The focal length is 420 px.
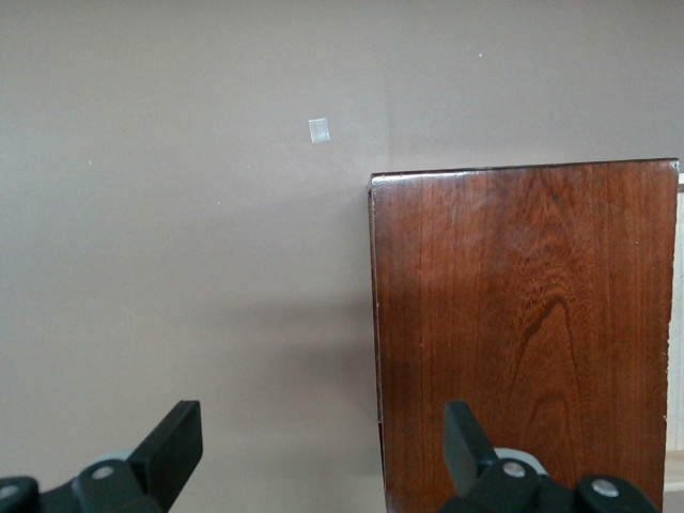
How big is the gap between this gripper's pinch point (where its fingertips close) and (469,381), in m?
0.243

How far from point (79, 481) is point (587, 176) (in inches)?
15.10

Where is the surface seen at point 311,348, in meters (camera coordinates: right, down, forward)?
(-0.048, 0.124, 0.587)

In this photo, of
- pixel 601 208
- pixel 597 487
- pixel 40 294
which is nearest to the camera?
pixel 597 487

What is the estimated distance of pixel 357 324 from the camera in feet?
1.905

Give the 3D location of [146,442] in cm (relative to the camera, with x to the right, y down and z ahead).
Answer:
(-5.9, 5.4, 12.3)

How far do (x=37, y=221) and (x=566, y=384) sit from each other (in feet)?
2.237

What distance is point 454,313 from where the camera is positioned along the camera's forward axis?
0.362 metres

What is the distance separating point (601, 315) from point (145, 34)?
621 mm

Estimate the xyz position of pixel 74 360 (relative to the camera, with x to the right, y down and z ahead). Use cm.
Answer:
(-39.6, 14.5, 59.9)

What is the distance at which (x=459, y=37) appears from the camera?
1.737ft

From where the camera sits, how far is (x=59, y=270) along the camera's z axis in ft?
1.911

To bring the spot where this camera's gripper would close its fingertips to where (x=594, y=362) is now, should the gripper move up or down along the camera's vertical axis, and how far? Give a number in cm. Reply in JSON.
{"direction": "down", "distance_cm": 2.8}

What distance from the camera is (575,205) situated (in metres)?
0.348

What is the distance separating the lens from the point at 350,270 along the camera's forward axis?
0.571m

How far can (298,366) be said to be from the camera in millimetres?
591

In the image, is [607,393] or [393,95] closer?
[607,393]

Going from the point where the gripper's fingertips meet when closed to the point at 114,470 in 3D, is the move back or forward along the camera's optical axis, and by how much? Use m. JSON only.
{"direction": "back", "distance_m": 0.056}

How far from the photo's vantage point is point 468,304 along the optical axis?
36.1 centimetres

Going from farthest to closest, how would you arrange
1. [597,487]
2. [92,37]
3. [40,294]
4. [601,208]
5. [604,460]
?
[40,294], [92,37], [604,460], [601,208], [597,487]

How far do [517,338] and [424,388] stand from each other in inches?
3.68

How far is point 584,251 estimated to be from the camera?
0.353 m

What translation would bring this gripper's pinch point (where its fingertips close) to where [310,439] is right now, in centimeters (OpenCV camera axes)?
(-4.1, 20.0, 44.1)

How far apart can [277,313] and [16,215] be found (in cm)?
38.9

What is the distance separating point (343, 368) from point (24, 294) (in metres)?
0.470

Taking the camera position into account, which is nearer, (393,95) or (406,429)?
(406,429)

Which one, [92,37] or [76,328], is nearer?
[92,37]
